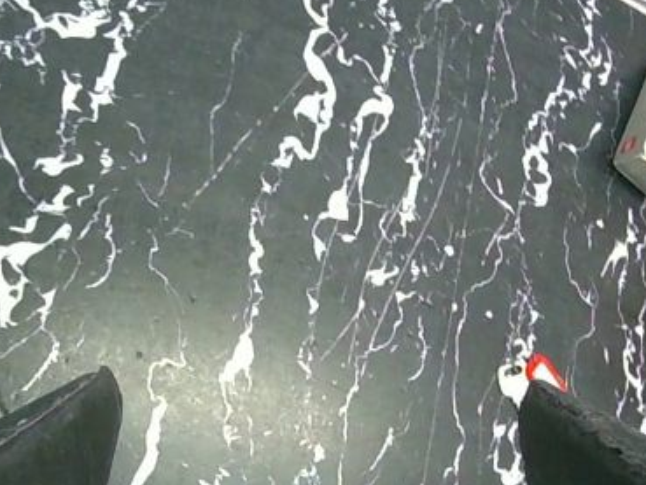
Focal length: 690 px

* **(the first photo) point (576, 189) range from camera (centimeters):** 49.7
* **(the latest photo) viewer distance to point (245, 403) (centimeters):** 36.2
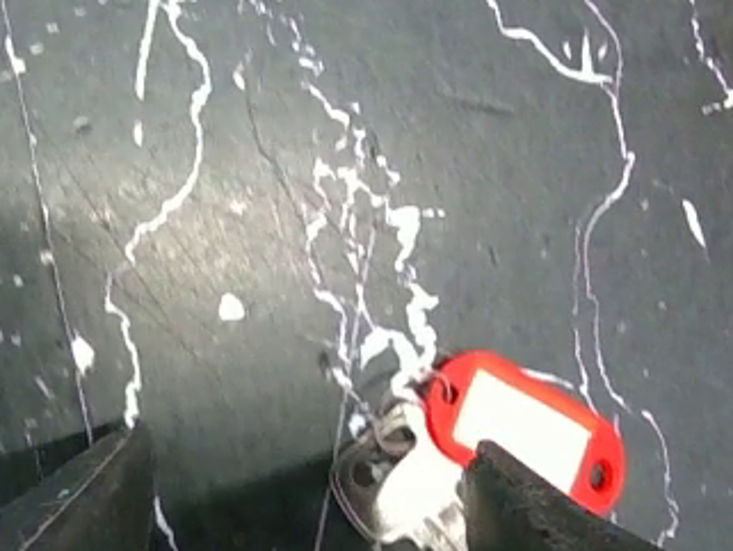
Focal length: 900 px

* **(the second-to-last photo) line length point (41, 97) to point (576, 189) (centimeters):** 35.7
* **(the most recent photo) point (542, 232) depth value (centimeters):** 18.2
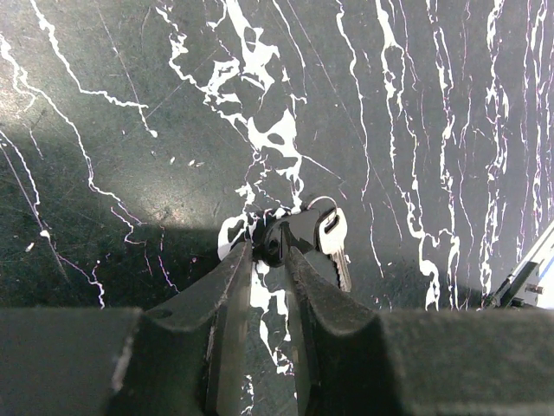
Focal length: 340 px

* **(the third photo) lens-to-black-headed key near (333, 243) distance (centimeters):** 18.3
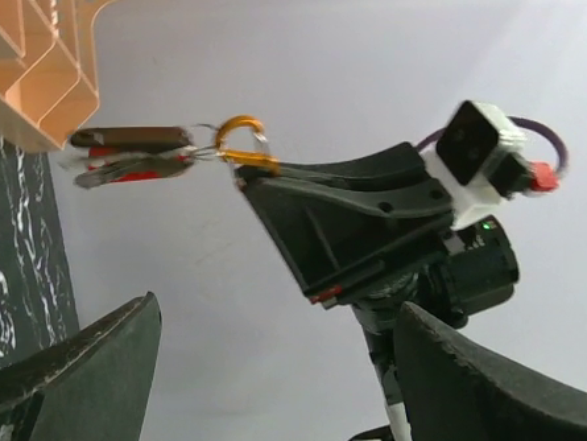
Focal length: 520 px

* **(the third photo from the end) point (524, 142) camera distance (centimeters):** 18.1
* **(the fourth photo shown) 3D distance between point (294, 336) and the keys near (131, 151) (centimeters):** 64.9
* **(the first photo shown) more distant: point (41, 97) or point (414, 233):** point (414, 233)
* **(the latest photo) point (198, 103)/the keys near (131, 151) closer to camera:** keys near (131, 151)
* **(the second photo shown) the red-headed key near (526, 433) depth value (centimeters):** 17.6
